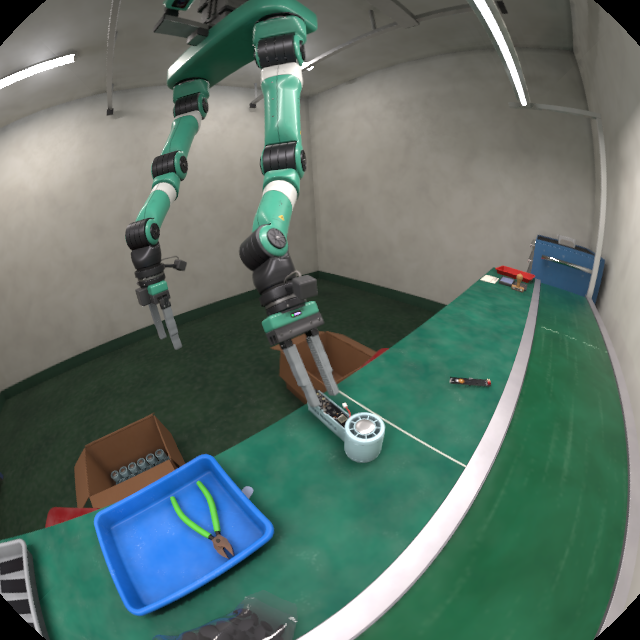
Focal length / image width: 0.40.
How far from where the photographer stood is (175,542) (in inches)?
7.42

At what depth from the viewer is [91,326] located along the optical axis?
1831 millimetres

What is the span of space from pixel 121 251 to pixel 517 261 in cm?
360.6

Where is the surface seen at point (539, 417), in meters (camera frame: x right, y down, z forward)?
(0.405, 0.180, 0.320)

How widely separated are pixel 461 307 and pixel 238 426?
1.243m

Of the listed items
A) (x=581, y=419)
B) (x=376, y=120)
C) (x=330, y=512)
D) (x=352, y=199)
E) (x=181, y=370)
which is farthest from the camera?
(x=352, y=199)

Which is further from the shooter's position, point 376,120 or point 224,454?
point 376,120

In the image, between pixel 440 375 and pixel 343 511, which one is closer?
pixel 343 511

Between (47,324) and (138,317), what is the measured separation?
107.5 centimetres

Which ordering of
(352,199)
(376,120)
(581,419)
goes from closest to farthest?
(581,419) < (376,120) < (352,199)

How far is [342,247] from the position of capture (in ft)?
10.403

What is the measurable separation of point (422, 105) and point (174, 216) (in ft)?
8.827

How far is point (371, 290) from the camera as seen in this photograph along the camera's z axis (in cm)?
303.8

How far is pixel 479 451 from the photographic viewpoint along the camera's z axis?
294 mm

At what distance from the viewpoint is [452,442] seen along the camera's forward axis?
321mm

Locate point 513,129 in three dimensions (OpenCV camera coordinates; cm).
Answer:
(155.7, -153.2, 119.7)

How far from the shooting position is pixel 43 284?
135.4cm

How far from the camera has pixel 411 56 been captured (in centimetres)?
137.0

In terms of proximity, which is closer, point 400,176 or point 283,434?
point 283,434

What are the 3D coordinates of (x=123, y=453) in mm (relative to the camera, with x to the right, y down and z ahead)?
(-998, 678, 889)

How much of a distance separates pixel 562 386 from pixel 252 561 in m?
0.654

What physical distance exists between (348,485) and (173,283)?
268.8 cm

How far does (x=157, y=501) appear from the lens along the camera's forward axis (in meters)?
0.236
